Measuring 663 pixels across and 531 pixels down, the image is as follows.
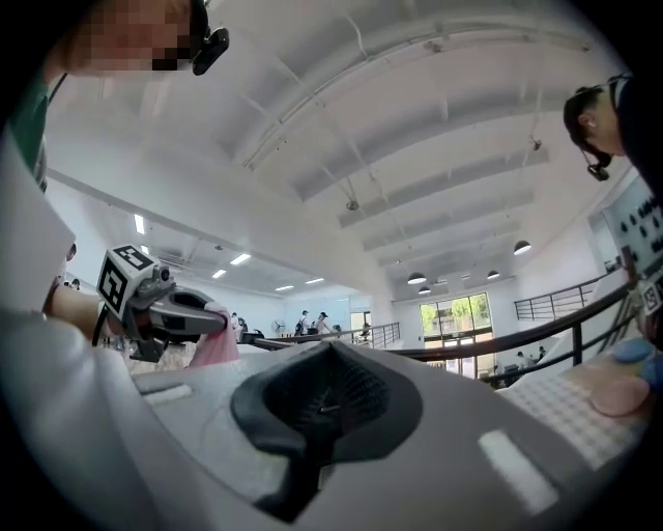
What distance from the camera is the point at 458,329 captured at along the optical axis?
6.432m

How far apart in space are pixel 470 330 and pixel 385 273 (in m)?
5.455

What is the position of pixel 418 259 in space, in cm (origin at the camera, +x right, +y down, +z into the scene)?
(365.5, -18.3, 621.5)

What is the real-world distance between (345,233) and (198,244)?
4951 millimetres

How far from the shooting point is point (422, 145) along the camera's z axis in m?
2.166

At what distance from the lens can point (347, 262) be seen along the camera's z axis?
4389mm

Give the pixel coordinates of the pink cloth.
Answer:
(214, 351)

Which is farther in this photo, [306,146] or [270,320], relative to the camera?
[270,320]

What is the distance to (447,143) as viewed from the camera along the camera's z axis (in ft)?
6.740

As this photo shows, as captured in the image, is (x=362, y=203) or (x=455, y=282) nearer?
(x=362, y=203)

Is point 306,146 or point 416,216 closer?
point 306,146

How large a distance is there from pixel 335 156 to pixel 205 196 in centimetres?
210.3

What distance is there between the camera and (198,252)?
4.846 metres

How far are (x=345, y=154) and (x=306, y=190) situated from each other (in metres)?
1.105

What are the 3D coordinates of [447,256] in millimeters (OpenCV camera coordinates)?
(4915, -318, 5854)

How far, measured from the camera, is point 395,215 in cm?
406.8

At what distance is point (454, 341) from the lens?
6.380m

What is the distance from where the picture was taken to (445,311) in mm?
6886
